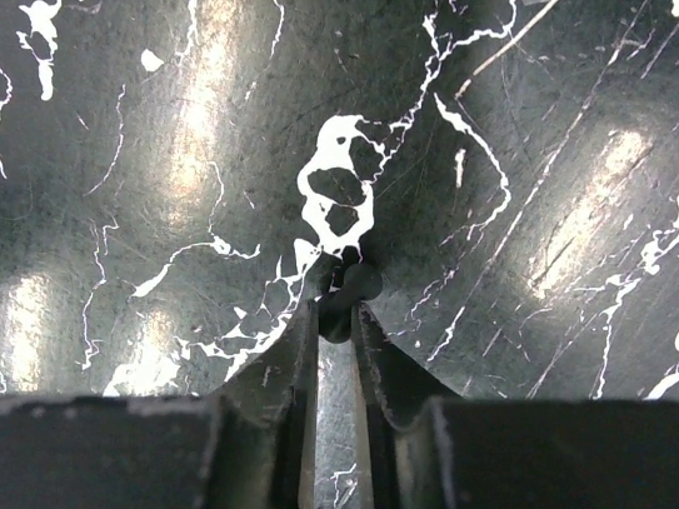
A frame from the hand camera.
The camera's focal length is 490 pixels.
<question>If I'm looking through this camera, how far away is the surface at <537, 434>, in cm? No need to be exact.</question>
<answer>about 3 centimeters</answer>
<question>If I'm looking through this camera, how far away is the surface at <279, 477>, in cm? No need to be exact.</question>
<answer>about 7 centimeters</answer>
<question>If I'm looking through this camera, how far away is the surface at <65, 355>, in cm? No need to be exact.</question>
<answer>about 19 centimeters</answer>
